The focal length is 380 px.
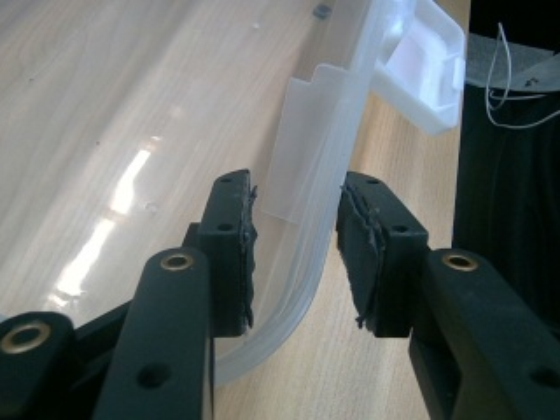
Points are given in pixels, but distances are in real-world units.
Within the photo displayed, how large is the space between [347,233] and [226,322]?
40 millimetres

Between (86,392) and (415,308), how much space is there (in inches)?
2.59

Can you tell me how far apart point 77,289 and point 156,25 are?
19.0cm

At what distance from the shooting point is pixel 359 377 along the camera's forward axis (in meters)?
0.172

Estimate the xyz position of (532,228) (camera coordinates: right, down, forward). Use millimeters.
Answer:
(158, 11, 239)

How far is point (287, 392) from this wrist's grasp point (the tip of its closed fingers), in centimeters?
10.1

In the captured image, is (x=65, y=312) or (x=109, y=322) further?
(x=65, y=312)

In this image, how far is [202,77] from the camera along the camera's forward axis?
24.5 centimetres

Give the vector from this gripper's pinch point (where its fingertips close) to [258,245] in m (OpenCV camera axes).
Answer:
(-0.013, 0.023, 0.087)

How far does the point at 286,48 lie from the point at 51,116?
0.523 ft

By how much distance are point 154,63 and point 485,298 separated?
0.789 ft

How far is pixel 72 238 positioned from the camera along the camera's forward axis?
0.596 feet

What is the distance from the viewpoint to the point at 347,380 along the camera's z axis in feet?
0.559

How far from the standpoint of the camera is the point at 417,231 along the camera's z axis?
0.082 metres

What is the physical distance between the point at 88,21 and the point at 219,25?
0.294 feet

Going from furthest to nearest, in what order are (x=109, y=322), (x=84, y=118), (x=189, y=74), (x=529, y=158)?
(x=529, y=158)
(x=189, y=74)
(x=84, y=118)
(x=109, y=322)

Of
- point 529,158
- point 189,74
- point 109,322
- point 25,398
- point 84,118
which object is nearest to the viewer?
point 25,398

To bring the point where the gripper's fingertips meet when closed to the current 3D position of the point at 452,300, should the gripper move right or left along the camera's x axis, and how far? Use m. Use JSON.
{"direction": "right", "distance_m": 0.028}

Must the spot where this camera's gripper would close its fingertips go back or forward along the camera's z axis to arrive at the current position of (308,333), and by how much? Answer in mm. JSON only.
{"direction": "forward", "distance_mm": 70}

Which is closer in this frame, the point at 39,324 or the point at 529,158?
the point at 39,324

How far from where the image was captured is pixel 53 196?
190 millimetres

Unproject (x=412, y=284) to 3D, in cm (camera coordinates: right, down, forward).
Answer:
(2.9, 1.6, 8.4)

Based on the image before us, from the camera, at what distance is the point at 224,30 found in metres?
0.270

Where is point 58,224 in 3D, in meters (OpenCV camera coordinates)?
(-0.109, 0.007, 0.184)

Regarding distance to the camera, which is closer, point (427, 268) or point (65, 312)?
point (427, 268)

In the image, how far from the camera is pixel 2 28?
9.49 inches

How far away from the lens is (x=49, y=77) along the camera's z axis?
0.227 m
